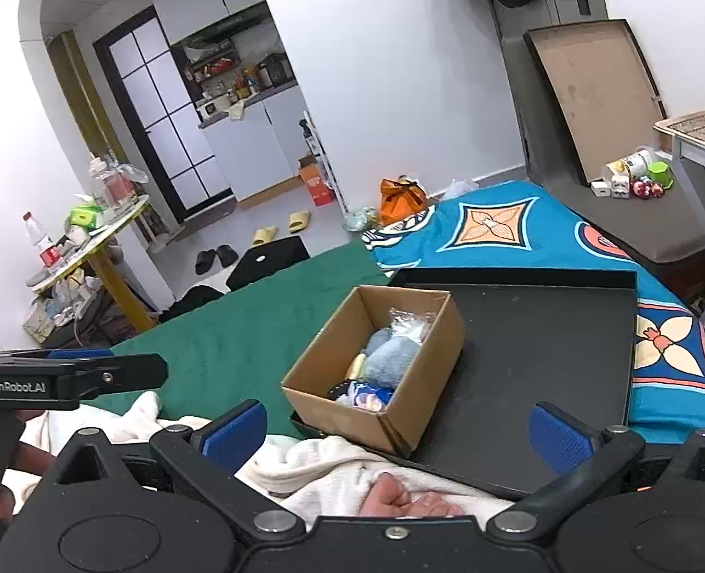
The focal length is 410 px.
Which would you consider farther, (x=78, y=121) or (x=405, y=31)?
(x=78, y=121)

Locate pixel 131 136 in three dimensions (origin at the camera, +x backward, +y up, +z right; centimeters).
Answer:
(-299.3, 129.4, -192.8)

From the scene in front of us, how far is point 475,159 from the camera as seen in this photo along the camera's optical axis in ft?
5.893

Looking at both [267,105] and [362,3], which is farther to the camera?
[267,105]

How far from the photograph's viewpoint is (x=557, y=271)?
54.5 cm

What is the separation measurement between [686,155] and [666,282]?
28.2 cm

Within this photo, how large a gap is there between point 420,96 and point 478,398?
1513 mm

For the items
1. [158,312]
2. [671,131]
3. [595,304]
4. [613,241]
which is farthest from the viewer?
[158,312]

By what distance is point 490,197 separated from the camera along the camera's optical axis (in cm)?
86.1

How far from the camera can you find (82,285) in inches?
61.17

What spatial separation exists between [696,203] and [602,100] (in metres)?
0.499

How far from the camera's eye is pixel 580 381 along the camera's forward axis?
42.3 centimetres

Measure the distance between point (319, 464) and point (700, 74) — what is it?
1.098 meters

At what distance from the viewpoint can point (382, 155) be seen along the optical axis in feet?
5.812

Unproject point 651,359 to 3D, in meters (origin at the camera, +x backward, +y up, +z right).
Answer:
(-0.397, -0.087, 0.363)

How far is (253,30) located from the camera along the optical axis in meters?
2.699

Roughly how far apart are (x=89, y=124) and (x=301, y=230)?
224.7cm

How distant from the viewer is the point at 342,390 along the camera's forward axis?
1.676ft

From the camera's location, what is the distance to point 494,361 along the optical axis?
0.507 metres

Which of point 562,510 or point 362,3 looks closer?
point 562,510

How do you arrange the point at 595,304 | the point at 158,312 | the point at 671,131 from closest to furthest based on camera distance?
1. the point at 671,131
2. the point at 595,304
3. the point at 158,312

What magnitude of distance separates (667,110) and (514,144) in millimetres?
1034

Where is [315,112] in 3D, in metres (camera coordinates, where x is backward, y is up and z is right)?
(-1.647, 0.748, -0.172)
